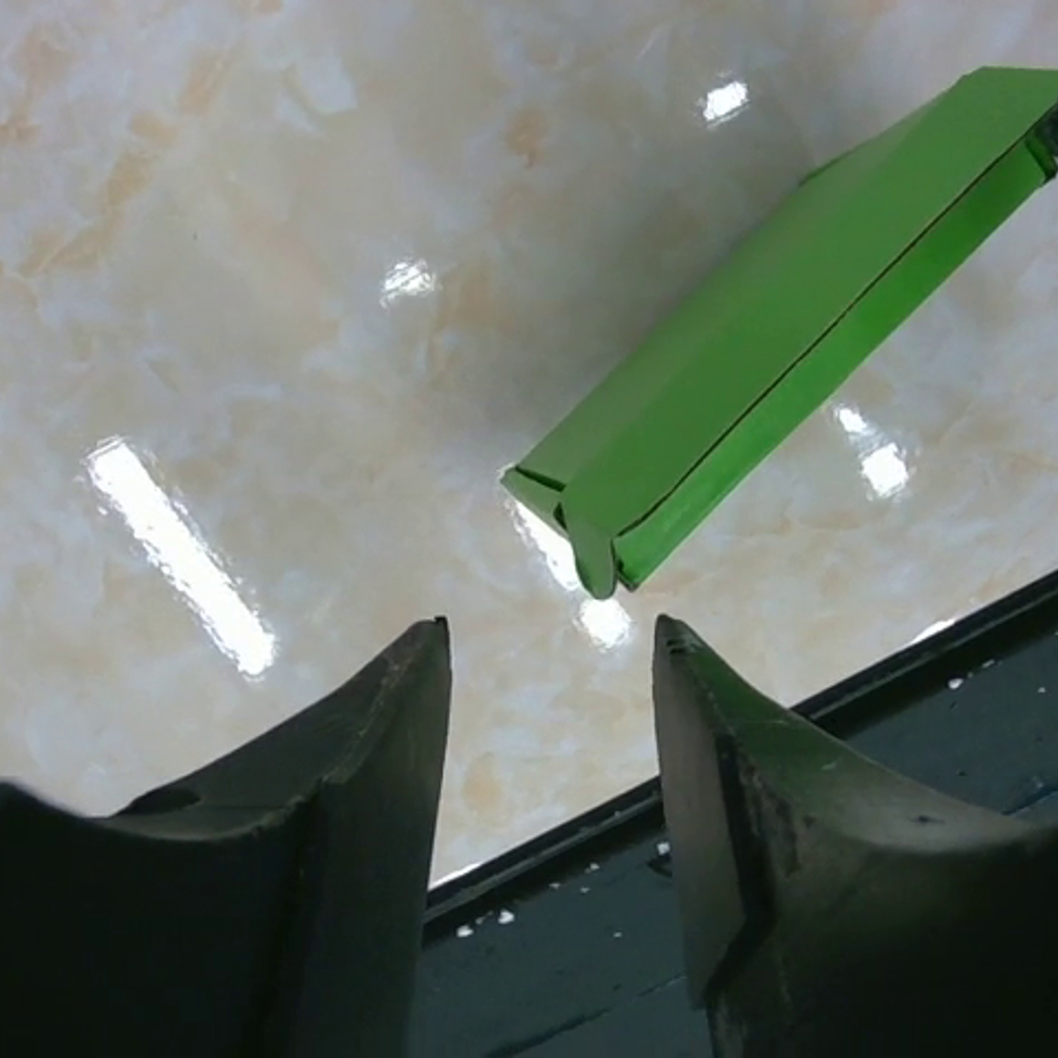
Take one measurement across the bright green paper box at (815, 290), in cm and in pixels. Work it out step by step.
Physical size ≈ 13.0 cm
Edges: (567, 534), (1039, 71)
Size in the image = sqrt((1039 - 567)^2 + (534 - 71)^2) = 661 px
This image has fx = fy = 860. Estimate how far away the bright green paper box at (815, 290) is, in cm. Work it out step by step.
Depth = focal length * physical size / size in the image = 860 * 13.0 / 661 = 16.9 cm
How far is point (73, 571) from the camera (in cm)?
27.2
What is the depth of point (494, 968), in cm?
32.9
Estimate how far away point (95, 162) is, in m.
0.24
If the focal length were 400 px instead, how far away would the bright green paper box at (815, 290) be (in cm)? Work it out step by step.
Depth = focal length * physical size / size in the image = 400 * 13.0 / 661 = 7.9 cm
